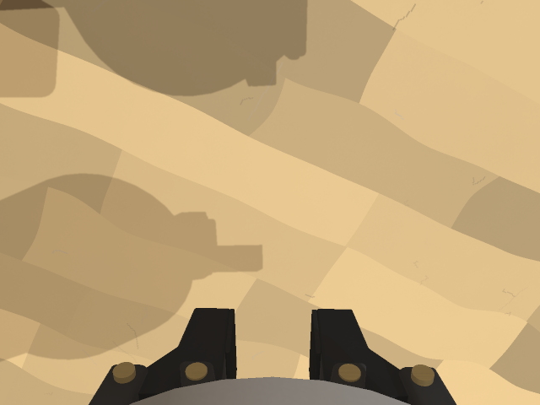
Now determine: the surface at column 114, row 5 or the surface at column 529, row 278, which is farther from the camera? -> surface at column 529, row 278
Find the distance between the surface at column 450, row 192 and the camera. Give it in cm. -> 23
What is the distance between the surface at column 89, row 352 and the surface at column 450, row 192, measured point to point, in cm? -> 19
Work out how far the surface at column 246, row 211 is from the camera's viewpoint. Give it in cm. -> 22
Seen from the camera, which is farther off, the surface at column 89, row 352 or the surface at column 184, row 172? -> surface at column 89, row 352
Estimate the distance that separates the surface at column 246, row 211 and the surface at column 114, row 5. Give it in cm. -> 10
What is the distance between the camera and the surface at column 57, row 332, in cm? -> 25
